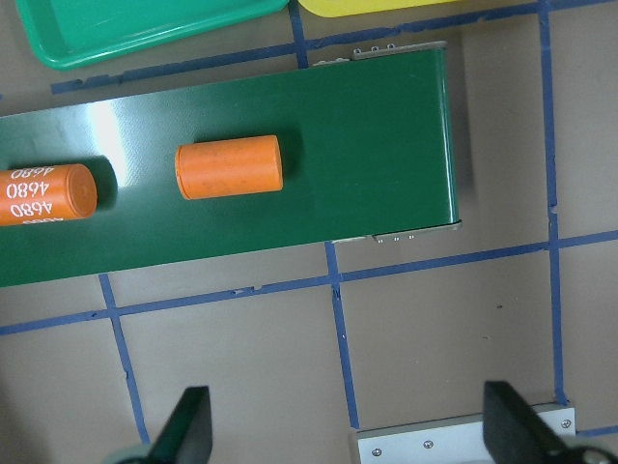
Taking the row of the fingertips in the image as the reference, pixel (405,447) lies below it.
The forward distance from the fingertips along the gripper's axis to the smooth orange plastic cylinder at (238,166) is 0.21 m.
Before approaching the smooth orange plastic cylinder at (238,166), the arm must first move 0.07 m left and 0.09 m up.
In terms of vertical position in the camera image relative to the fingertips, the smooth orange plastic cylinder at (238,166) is further up.
